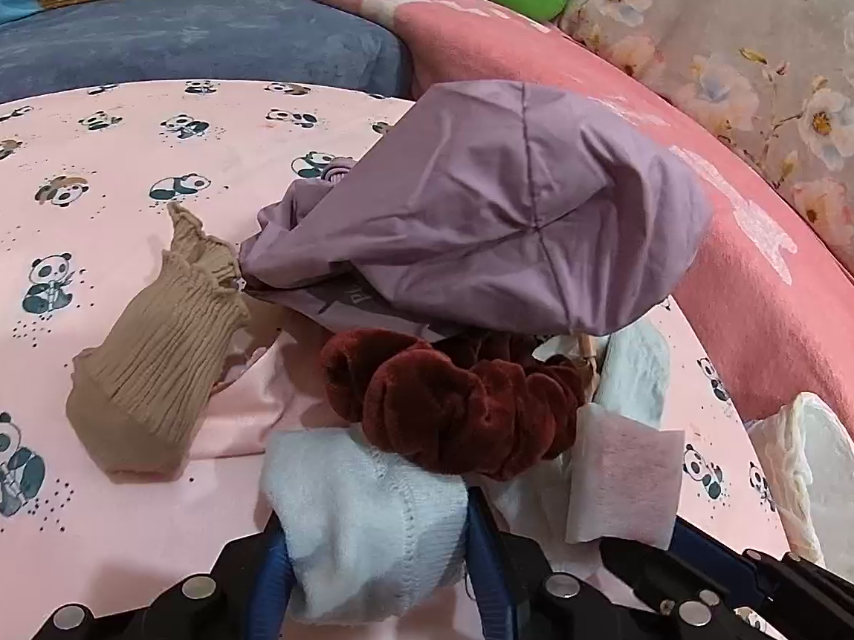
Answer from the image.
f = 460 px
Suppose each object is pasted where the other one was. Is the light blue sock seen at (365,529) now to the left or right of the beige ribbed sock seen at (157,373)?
left
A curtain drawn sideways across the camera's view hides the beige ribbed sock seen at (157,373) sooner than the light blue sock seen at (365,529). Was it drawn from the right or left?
left
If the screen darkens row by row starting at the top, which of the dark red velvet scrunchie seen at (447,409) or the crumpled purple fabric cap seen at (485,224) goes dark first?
the crumpled purple fabric cap
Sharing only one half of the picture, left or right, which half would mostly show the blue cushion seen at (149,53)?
left
